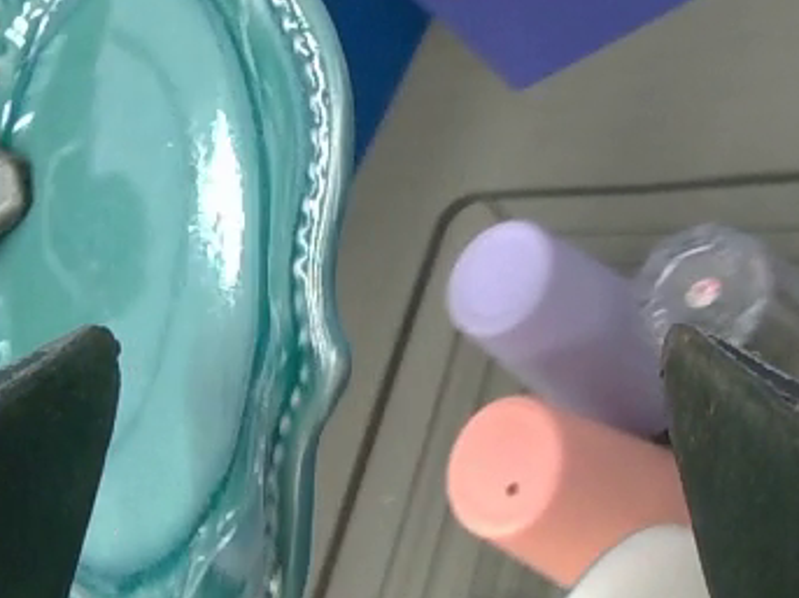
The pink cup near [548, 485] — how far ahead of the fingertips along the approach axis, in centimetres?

7.0 cm

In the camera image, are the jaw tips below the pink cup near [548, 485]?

no

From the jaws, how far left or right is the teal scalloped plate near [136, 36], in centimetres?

5.7 cm to the left

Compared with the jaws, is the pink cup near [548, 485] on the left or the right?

right

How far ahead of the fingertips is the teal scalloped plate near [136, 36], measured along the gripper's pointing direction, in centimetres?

8.0 cm

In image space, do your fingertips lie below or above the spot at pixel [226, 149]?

below

